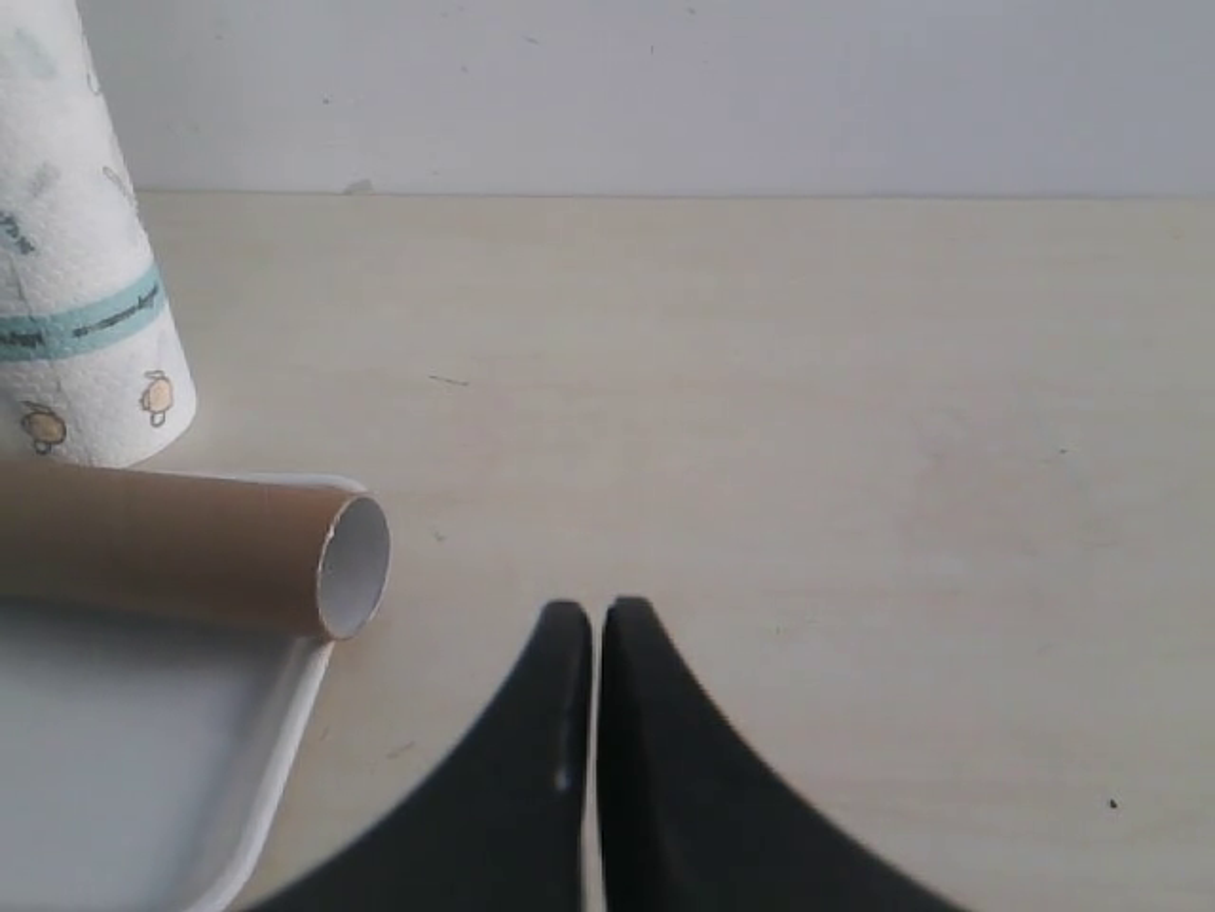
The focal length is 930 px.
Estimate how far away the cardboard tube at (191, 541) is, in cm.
31.4
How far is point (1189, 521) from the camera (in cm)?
38.4
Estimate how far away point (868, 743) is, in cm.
30.3
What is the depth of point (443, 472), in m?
0.418
